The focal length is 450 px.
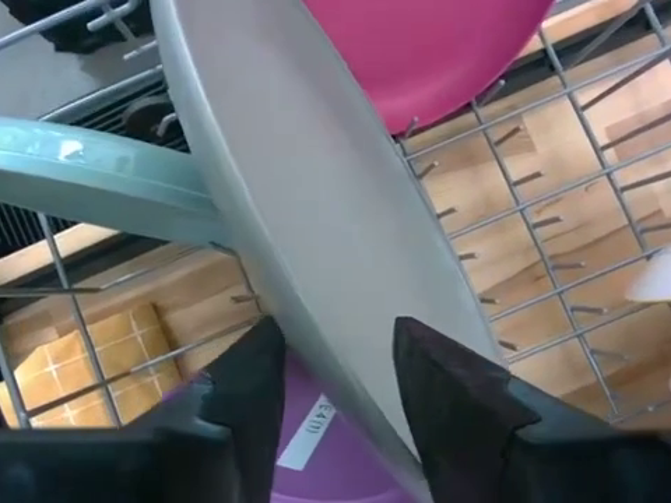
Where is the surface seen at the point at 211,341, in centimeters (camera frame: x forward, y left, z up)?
(34.6, 9.7, -7.0)

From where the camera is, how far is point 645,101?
1.179 feet

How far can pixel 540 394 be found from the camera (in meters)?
0.07

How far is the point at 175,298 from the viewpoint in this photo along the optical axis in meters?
0.35

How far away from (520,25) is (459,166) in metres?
0.10

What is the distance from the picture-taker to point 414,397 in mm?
91

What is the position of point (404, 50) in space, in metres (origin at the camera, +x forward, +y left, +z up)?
(0.297, -0.044, 0.129)

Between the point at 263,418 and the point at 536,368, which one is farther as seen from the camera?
the point at 536,368

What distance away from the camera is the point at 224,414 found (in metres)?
0.06

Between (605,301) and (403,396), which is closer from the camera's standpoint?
(403,396)

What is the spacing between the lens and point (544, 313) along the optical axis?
354mm

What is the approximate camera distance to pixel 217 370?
0.240ft

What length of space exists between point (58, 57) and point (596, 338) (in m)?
1.36

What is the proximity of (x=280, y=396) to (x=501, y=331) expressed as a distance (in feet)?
0.97

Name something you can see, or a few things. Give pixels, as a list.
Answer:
- plate [311, 252]

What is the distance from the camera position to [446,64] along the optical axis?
0.32 meters

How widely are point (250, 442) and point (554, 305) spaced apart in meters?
0.34
